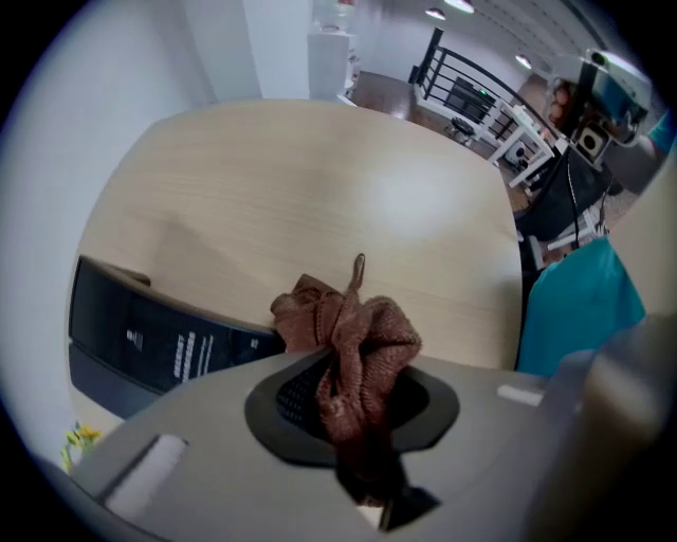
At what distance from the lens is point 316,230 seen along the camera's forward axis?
0.150 metres

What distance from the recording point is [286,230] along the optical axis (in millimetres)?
147

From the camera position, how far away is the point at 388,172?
0.180m

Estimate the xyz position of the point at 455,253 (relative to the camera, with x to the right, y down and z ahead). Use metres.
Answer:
(0.131, -0.018, 0.162)

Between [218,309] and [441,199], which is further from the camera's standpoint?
[441,199]

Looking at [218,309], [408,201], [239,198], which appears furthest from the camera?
[408,201]

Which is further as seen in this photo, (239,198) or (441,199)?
(441,199)

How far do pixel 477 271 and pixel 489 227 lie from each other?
83 millimetres

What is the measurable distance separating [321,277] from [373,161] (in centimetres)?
16.4

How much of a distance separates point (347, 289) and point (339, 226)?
0.206 ft

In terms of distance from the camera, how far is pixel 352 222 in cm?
15.6

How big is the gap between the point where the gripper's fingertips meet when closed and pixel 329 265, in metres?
0.069

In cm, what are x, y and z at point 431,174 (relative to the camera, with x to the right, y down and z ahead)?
(12.5, -13.5, 19.0)

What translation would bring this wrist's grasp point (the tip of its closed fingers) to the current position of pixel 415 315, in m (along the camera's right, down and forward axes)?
(0.061, -0.009, 0.030)

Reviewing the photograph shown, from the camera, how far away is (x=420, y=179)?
0.602 ft

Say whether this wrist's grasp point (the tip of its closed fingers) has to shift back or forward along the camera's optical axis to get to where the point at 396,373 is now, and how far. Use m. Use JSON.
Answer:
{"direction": "back", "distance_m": 0.038}

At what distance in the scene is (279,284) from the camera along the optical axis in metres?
0.135

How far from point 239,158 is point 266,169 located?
52 millimetres

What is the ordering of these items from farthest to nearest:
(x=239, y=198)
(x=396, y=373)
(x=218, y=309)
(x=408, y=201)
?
(x=408, y=201) → (x=239, y=198) → (x=218, y=309) → (x=396, y=373)

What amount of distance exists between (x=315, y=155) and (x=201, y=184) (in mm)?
151

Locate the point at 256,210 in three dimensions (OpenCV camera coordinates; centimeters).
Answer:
(-8.9, -6.1, 14.9)

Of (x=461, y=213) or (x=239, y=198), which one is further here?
(x=461, y=213)

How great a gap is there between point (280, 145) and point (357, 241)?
0.170 metres

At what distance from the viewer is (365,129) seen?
19.9 centimetres

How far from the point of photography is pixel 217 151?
16.4 cm

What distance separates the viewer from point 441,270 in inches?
6.09

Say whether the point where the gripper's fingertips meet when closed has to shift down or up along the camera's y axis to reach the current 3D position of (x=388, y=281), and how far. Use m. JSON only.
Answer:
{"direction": "up", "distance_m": 0.042}
